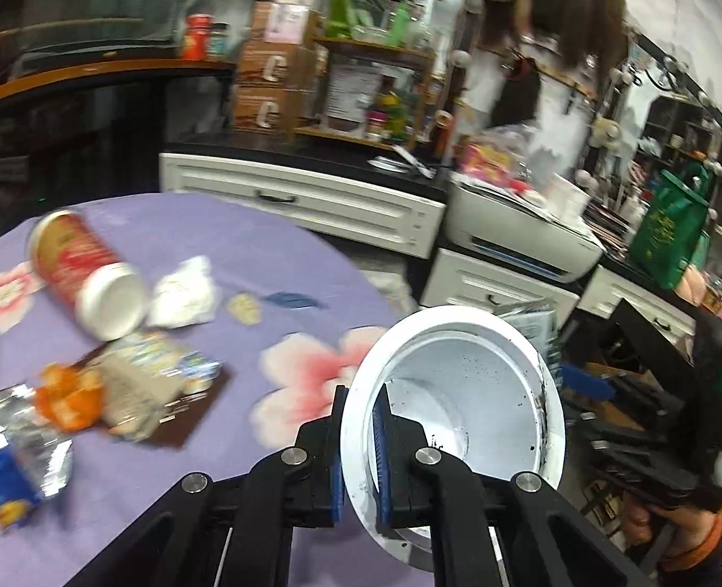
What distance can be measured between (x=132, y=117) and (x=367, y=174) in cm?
116.3

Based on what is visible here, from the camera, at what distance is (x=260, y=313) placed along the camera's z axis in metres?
0.294

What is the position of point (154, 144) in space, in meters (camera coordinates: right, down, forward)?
(-0.892, -0.662, 1.085)

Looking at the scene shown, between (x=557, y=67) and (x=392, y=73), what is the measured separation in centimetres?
58.3

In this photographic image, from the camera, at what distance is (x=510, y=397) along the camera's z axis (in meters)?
0.121

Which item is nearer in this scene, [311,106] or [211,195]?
[211,195]

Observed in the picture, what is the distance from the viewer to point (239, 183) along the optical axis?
29.79 inches

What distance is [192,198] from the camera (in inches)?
18.94

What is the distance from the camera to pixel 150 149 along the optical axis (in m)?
1.091

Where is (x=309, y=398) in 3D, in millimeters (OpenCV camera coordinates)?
(-38, 78, 228)

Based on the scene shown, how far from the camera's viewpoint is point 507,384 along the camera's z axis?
121mm

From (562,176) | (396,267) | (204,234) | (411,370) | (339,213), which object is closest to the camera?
(411,370)

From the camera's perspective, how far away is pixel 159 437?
16.6 centimetres

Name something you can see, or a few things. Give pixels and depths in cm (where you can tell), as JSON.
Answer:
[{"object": "crumpled tissue", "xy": [184, 292], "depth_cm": 26.4}, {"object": "blue foil bag", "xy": [17, 464]}, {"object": "red tube can", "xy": [84, 273], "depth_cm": 18.9}, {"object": "brown wrapper", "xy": [155, 380], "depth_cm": 19.3}, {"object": "purple table", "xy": [266, 252], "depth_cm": 38.3}, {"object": "printer", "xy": [519, 231], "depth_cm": 66.3}]

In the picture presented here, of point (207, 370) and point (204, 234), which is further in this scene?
point (204, 234)

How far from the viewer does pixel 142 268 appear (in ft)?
1.010

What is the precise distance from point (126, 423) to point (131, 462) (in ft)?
0.090

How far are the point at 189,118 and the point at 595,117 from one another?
5.127ft
